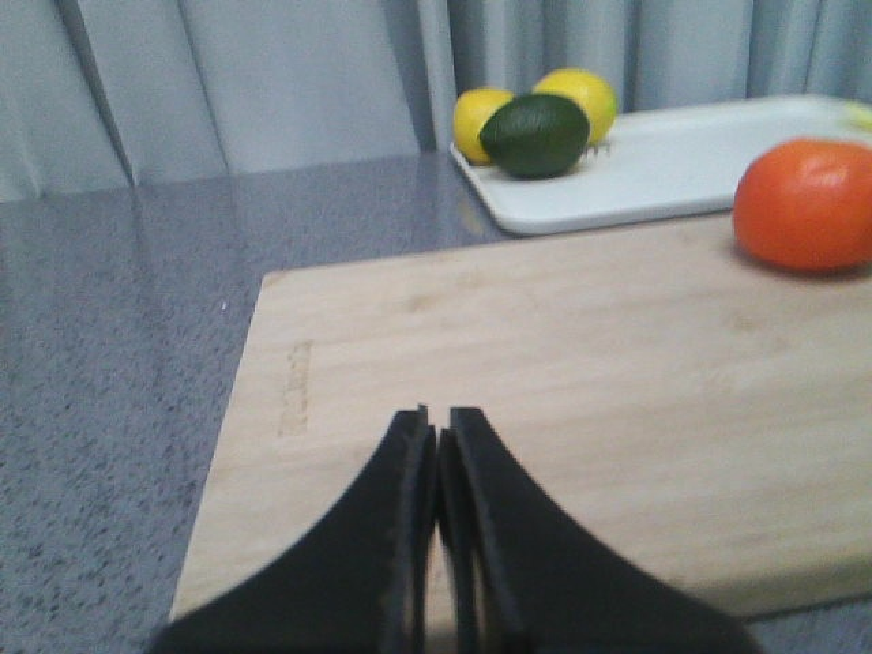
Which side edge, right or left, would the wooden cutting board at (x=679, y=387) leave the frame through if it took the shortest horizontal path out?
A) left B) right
B)
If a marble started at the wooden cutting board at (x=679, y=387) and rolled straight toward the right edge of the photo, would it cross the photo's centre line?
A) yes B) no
B)
